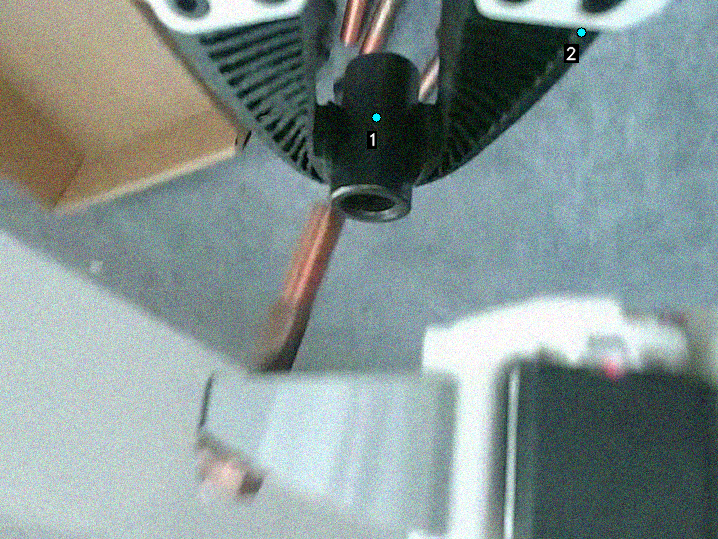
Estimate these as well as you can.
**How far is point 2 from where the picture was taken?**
7.4 cm

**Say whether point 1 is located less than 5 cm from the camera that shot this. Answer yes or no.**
no

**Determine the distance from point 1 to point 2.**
4.9 cm

